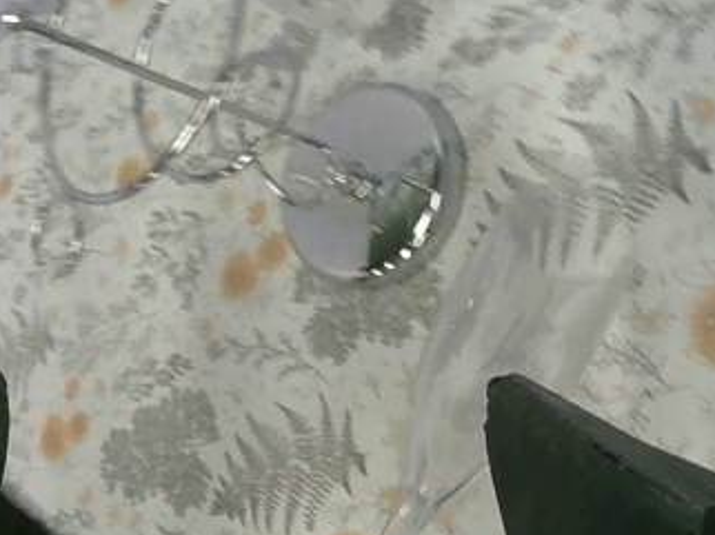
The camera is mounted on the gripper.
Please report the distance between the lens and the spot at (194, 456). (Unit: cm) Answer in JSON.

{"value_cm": 70.0}

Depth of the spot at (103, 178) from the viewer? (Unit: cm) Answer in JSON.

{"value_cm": 82.8}

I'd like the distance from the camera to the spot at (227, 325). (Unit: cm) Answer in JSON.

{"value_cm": 69.9}

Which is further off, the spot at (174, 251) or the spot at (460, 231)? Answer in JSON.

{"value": "spot at (174, 251)"}

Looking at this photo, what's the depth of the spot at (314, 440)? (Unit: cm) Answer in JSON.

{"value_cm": 63.2}

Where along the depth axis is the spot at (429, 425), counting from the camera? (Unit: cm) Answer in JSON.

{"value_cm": 57.6}

